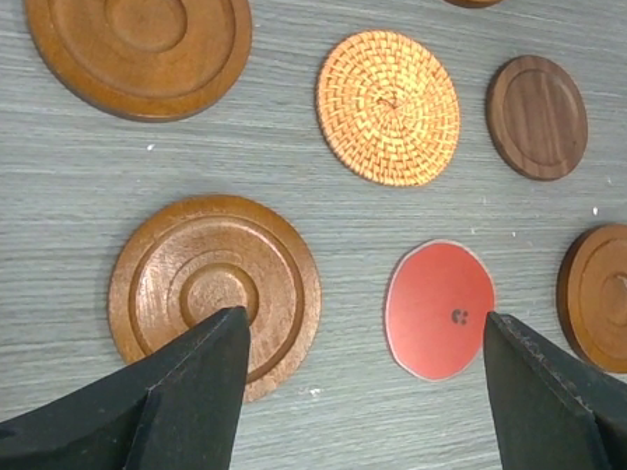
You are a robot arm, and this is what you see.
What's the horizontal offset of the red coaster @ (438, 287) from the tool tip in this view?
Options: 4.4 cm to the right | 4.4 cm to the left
4.4 cm to the right

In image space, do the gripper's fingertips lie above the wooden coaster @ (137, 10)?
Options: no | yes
no

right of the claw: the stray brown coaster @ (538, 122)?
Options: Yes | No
Yes

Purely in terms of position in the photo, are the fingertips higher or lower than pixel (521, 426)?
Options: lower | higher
higher

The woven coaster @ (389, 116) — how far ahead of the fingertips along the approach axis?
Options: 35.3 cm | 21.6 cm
21.6 cm

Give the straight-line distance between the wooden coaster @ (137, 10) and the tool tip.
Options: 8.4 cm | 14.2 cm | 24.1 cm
24.1 cm

